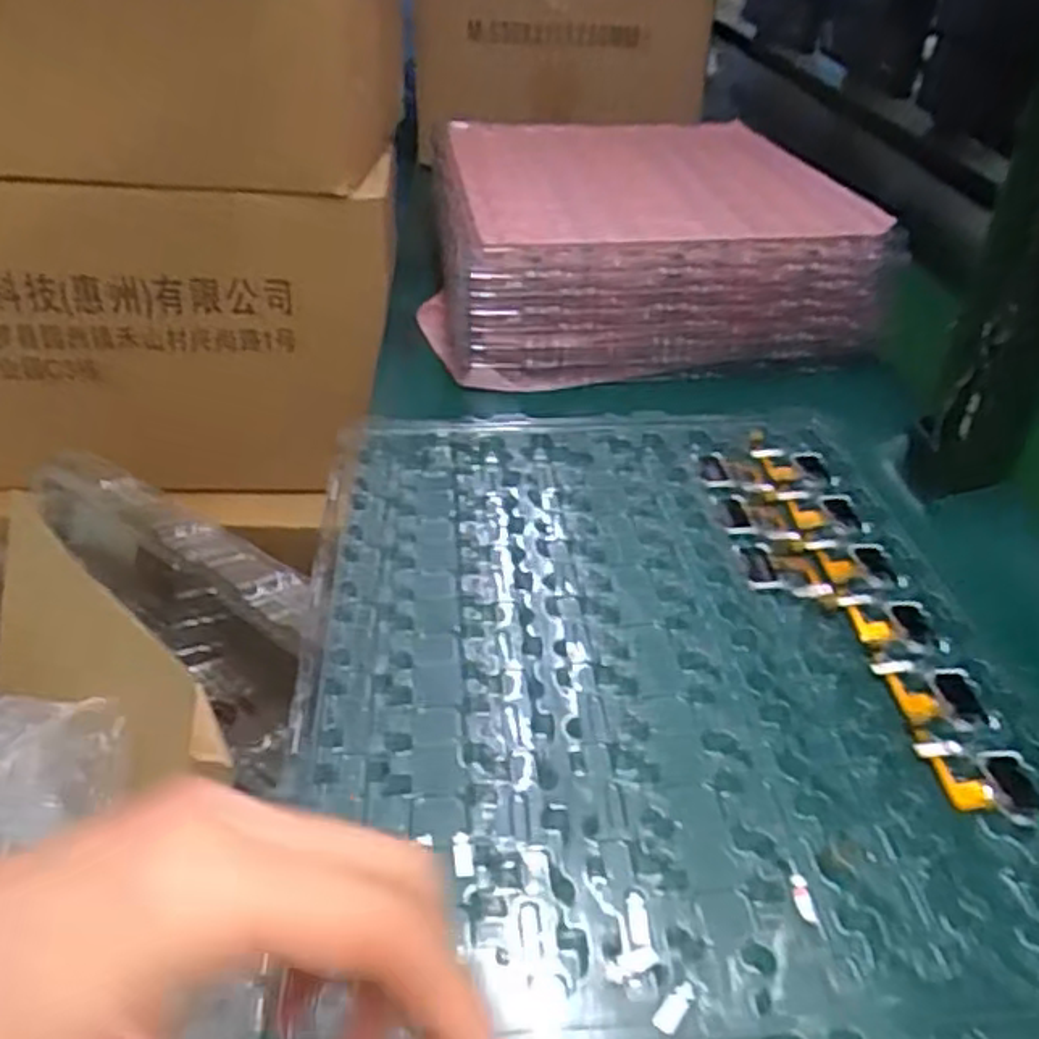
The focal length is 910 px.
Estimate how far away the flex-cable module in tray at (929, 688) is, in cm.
38.5
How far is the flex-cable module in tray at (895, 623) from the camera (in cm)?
42.0
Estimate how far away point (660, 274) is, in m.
0.711
